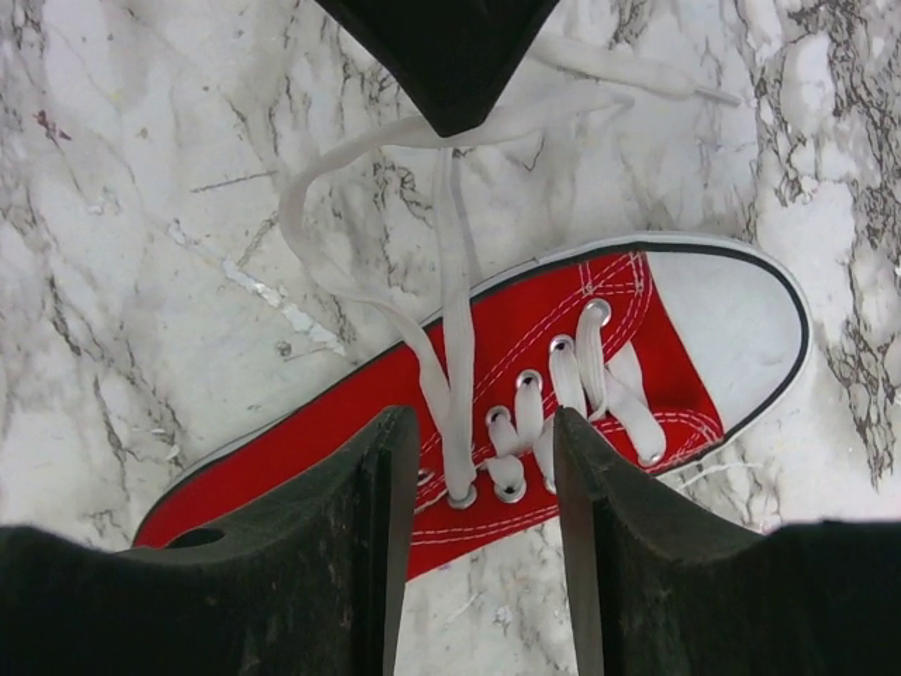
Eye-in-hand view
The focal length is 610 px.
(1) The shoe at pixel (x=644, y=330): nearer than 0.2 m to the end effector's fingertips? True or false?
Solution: True
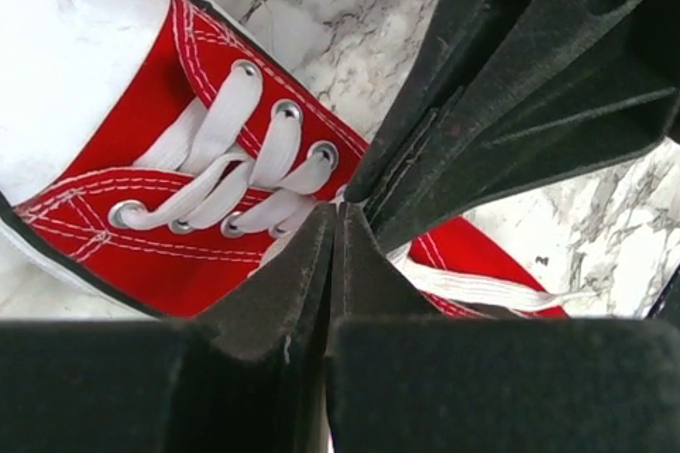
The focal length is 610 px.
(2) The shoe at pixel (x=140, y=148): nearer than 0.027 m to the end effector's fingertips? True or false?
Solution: False
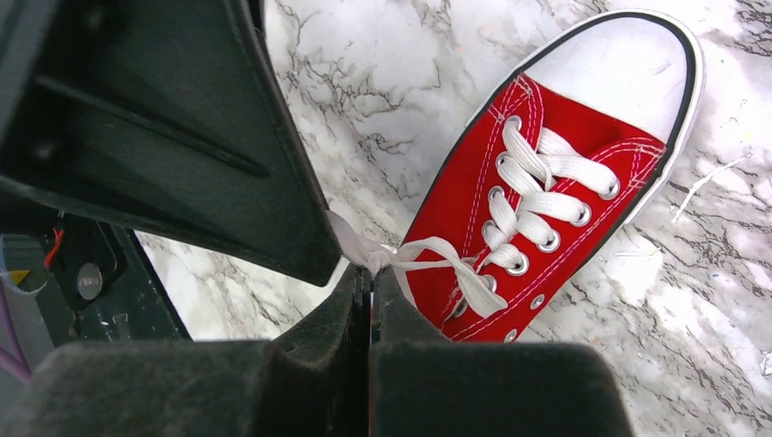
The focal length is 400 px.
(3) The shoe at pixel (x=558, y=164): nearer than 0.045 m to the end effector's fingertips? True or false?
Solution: False
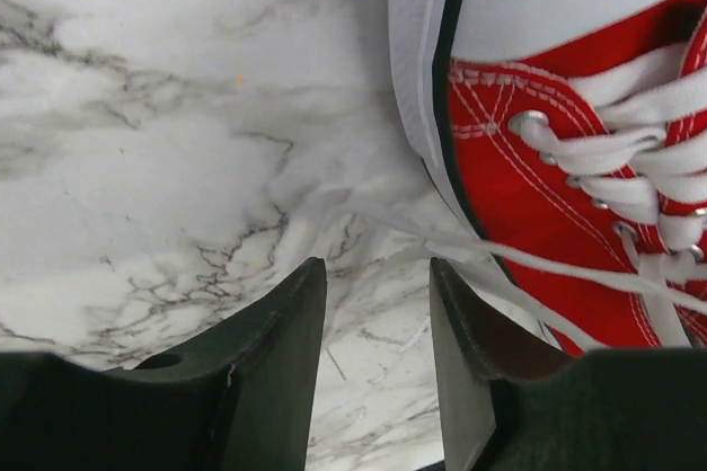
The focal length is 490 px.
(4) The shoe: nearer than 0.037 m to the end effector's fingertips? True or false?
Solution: False
